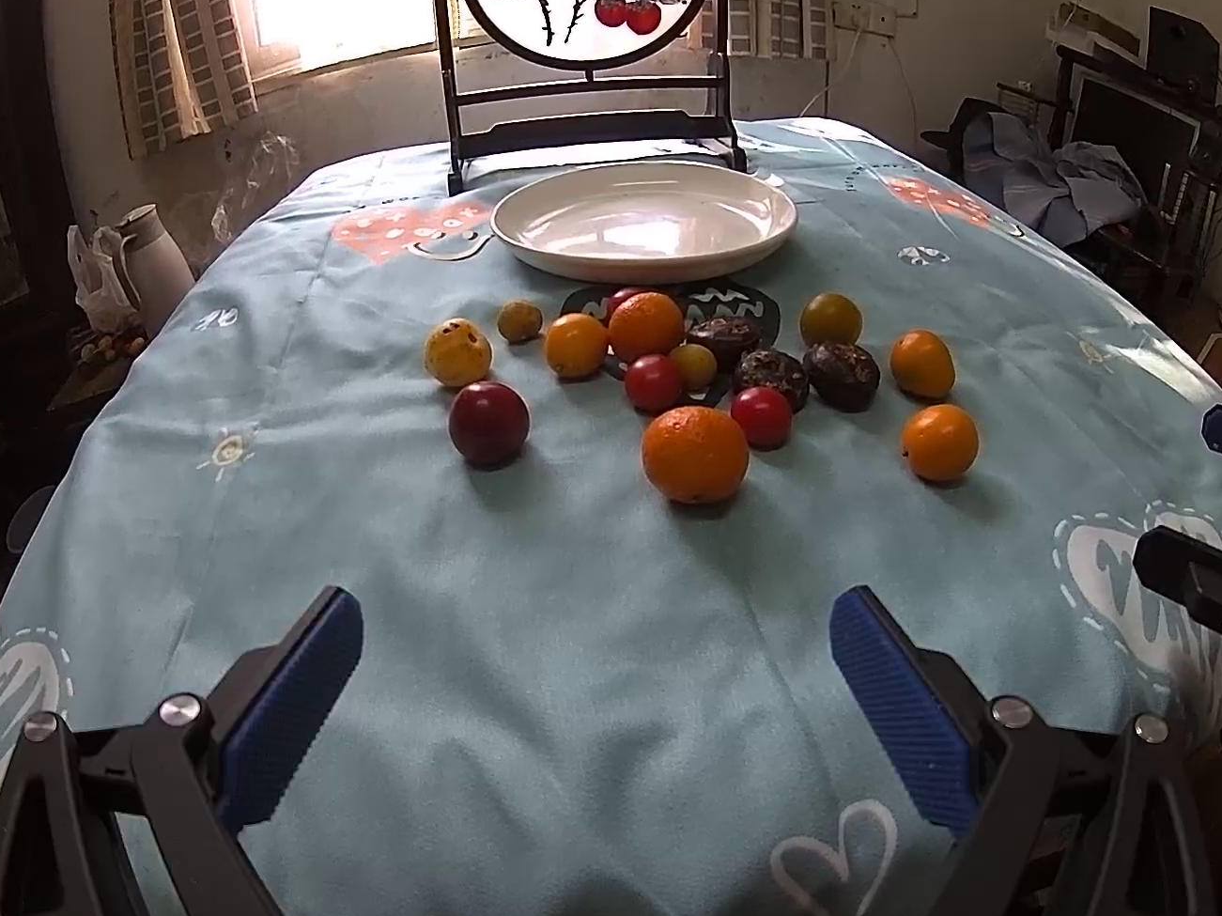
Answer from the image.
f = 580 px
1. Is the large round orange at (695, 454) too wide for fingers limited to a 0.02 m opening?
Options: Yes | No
Yes
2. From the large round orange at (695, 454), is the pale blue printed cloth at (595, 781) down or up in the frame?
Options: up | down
down
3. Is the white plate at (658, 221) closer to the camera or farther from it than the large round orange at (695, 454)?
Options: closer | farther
farther
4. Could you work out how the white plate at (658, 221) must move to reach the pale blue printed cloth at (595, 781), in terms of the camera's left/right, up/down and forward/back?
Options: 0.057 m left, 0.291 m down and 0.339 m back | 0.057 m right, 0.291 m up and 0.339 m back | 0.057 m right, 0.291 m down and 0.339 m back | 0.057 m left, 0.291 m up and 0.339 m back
0.057 m left, 0.291 m down and 0.339 m back
